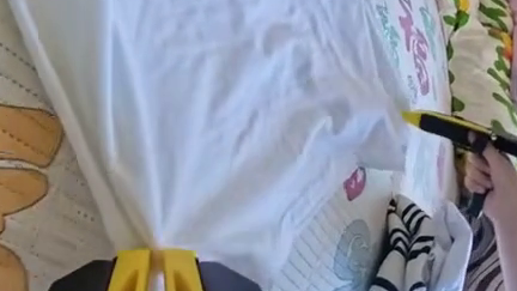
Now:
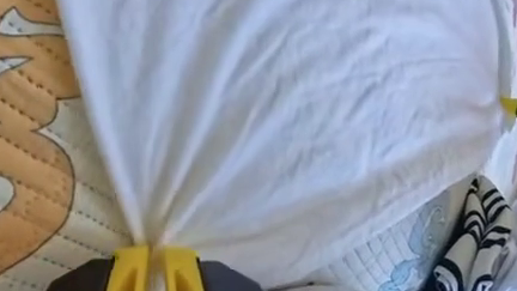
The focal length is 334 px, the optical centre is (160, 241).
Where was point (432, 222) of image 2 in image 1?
[354, 249]
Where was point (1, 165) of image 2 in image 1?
out of view
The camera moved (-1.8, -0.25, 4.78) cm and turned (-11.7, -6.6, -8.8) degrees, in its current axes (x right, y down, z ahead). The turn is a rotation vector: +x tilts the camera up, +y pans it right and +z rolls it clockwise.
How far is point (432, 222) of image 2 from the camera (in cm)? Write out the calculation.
Same point in image 1: (354, 249)
Lens distortion: too large to triangulate
Estimated depth ≈ 32.2 cm
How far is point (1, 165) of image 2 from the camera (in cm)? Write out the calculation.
Same point in image 1: out of view, so can't triangulate
Estimated depth ≈ 12.9 cm
